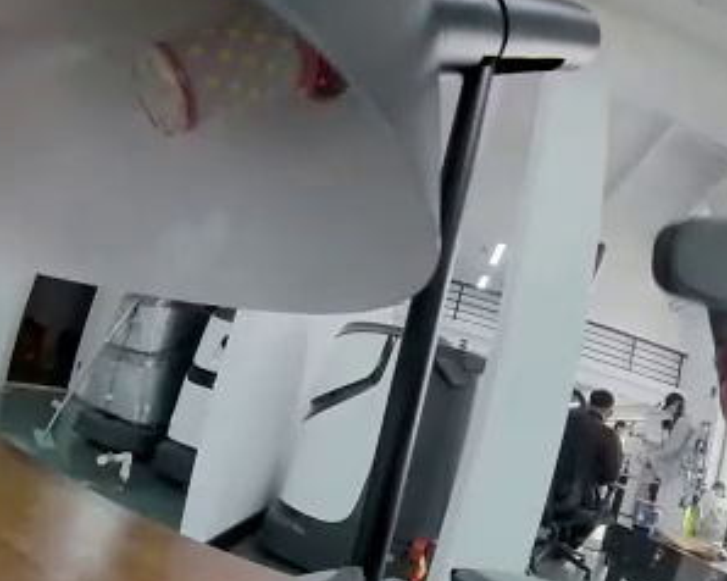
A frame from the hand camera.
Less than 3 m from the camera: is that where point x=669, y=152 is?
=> no
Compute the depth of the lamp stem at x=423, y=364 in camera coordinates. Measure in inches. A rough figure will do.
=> 4 in
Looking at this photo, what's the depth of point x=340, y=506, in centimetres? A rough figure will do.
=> 120 cm
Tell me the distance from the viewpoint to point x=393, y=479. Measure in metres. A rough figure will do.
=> 0.10 m
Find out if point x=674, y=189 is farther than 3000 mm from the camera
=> yes
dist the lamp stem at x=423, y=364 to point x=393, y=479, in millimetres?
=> 38 mm
